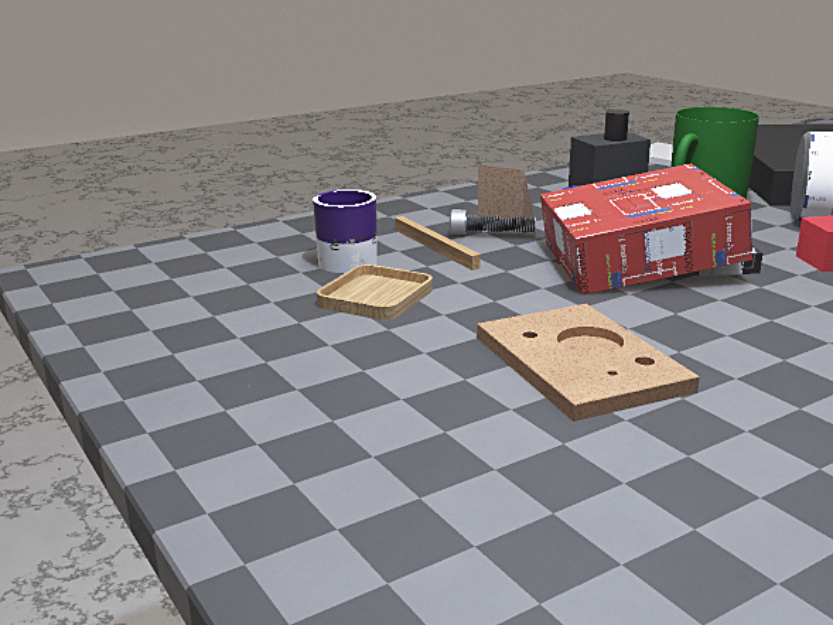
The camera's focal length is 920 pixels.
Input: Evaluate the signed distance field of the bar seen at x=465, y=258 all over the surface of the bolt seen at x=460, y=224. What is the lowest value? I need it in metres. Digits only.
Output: 0.021
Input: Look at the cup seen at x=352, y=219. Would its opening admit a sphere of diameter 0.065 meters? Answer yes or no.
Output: no
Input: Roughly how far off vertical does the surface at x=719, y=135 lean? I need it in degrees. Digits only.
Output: 0
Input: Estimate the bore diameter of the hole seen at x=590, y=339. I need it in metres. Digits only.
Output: 0.045
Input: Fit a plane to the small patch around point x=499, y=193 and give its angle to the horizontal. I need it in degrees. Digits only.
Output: 90
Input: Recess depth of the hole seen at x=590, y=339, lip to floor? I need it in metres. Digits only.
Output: 0.007
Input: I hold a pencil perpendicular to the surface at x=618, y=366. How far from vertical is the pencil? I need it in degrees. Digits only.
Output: 2
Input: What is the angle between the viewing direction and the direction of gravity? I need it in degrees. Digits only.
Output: 67
